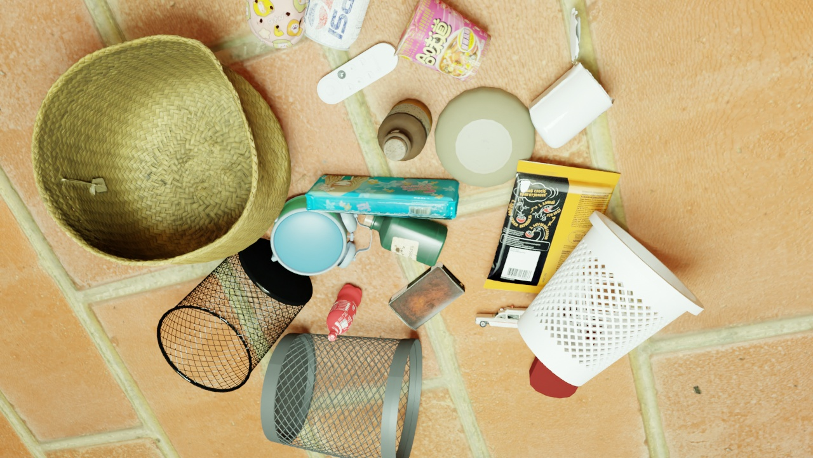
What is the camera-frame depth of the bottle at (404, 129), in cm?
81.7
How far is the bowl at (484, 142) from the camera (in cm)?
85.8
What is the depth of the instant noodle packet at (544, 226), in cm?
90.5
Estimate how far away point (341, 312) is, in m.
0.948
